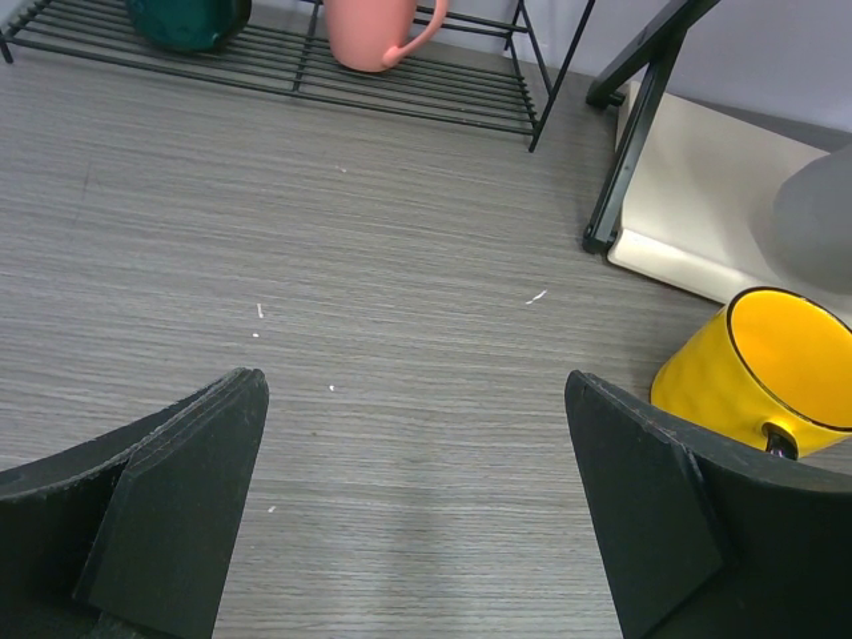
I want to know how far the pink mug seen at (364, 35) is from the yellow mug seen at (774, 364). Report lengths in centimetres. 39.4cm
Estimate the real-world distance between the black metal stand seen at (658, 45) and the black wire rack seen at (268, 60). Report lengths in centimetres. 32.1cm
